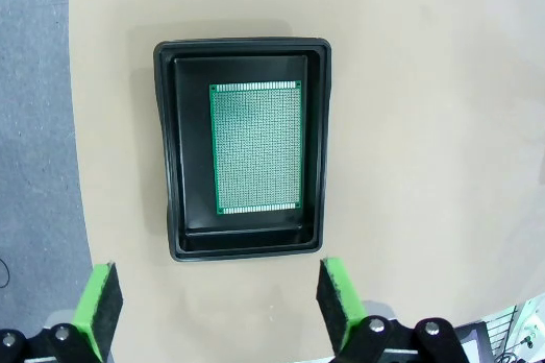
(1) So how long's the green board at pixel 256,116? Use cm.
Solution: 11.8 centimeters
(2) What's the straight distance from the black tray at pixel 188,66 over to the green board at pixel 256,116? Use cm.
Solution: 7.2 centimeters
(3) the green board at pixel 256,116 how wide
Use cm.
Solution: 7.9 centimeters
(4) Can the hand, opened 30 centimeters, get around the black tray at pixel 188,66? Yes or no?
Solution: yes
